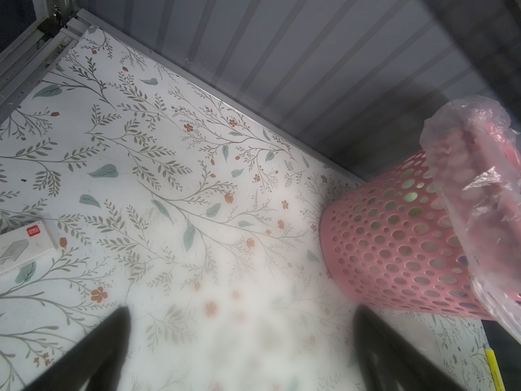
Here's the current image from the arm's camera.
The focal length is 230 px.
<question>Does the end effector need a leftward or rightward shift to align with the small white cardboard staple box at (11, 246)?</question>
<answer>left</answer>
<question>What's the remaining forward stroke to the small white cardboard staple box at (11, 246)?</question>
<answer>0.103 m</answer>
